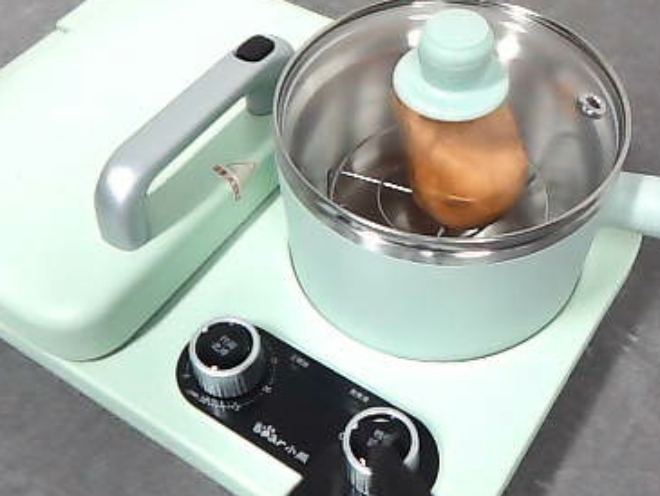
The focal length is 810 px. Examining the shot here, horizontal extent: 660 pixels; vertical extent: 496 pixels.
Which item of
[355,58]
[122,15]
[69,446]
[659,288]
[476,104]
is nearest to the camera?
[476,104]

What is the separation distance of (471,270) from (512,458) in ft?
0.30

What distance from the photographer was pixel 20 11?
2.175 feet

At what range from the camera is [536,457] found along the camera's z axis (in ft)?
1.36

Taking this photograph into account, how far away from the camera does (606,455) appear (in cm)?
41.3

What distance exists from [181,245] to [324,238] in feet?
0.29

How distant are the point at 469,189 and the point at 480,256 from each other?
5.2cm

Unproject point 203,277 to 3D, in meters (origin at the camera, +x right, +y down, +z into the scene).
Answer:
(-0.065, 0.015, 0.421)

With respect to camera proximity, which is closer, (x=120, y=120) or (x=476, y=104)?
(x=476, y=104)

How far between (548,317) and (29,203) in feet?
0.86

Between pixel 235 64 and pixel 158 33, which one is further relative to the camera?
pixel 158 33

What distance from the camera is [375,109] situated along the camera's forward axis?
16.22 inches

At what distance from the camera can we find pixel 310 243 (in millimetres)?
368

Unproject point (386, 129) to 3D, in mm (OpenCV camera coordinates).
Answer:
(29, -60, 417)

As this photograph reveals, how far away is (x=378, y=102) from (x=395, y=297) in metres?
0.11

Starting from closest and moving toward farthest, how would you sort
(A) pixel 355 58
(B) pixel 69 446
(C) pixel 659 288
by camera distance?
(A) pixel 355 58 < (B) pixel 69 446 < (C) pixel 659 288

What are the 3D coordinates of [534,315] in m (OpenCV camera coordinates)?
(0.095, 0.032, 0.376)

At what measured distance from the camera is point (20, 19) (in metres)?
0.66

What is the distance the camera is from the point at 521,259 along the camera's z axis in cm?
32.8

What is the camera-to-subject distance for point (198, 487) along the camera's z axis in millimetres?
410

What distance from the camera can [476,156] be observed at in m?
0.36

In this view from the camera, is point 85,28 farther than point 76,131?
Yes
